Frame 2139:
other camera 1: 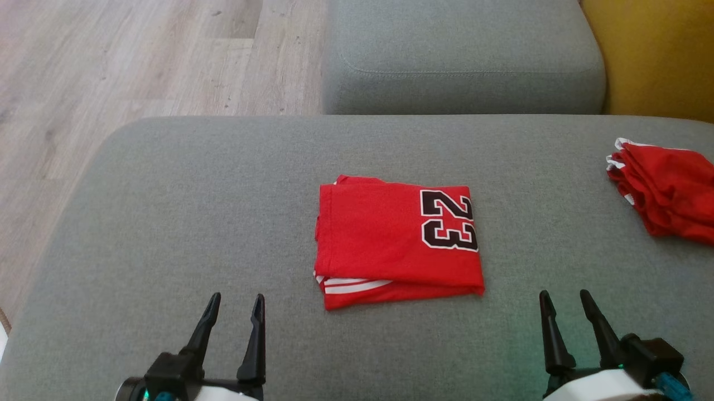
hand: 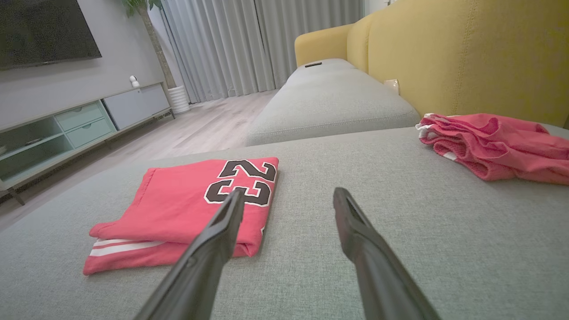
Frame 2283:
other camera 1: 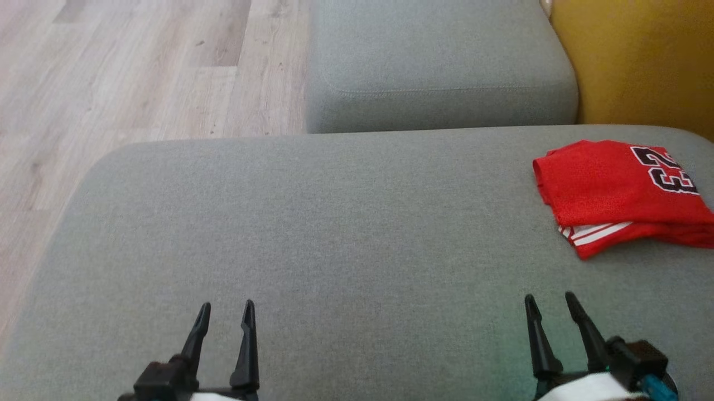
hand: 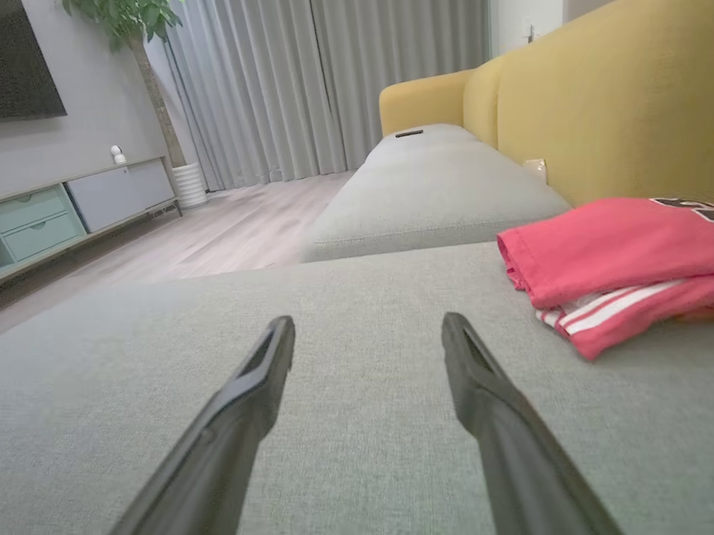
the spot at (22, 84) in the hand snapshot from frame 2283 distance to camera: 7 feet
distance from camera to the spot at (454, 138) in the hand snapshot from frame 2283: 5 feet
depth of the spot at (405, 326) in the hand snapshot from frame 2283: 1 foot
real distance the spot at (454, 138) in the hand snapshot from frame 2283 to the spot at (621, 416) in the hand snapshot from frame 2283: 5 feet
